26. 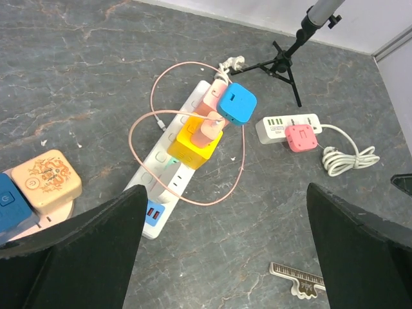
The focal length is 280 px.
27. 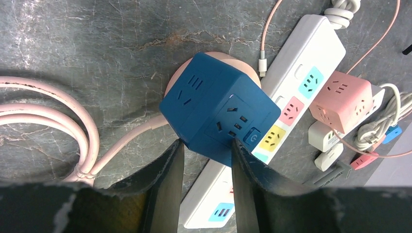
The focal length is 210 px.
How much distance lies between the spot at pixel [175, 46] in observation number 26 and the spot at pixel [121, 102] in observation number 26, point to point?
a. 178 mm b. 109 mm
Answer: a
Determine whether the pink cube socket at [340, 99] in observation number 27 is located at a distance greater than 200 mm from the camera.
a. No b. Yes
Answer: b
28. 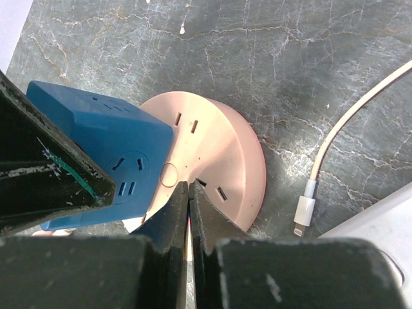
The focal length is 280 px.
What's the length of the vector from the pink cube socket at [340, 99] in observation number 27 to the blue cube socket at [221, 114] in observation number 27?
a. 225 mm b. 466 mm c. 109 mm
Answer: a
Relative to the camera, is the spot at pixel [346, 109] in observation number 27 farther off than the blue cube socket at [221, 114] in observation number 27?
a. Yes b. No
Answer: a
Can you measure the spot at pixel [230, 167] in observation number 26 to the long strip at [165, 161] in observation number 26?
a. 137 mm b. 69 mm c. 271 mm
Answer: a
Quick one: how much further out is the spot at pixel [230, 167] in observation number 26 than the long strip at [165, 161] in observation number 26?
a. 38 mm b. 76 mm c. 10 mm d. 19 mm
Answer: b
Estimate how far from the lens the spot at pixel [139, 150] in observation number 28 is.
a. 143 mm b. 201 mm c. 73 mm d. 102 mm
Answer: a
